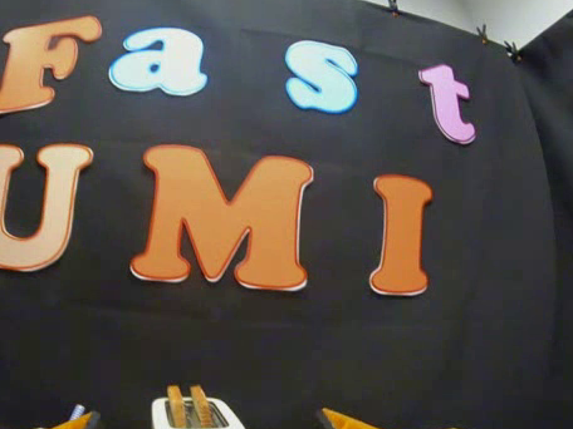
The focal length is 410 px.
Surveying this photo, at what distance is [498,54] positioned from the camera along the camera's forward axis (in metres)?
1.362

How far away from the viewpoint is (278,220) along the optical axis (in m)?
0.779

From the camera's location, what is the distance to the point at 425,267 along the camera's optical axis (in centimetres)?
88.4

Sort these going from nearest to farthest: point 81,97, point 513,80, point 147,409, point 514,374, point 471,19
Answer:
1. point 147,409
2. point 81,97
3. point 514,374
4. point 513,80
5. point 471,19

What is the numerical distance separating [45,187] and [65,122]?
16.9 cm

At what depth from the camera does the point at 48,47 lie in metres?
0.777

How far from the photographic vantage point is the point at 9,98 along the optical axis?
70.6cm

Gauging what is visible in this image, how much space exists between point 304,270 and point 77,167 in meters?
0.486

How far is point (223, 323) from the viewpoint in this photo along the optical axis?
2.288ft

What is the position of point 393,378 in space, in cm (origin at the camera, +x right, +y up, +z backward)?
(24.0, -38.4, -78.5)

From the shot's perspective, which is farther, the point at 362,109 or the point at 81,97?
the point at 362,109

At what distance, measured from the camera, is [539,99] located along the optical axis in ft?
4.088

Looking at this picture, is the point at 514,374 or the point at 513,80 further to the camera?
the point at 513,80

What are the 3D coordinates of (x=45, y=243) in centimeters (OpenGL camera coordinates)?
(-42.5, -5.5, -64.1)

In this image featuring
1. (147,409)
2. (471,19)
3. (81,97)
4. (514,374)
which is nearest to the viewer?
(147,409)

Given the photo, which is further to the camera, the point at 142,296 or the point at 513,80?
the point at 513,80

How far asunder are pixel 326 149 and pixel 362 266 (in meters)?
0.290

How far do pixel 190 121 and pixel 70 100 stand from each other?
0.262 meters

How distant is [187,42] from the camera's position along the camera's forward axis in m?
0.879

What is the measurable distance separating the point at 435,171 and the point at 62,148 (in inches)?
33.31

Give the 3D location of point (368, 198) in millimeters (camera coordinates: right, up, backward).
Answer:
(178, 40, -876)

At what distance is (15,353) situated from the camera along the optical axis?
1.902 ft

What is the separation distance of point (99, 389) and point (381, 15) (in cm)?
138.7
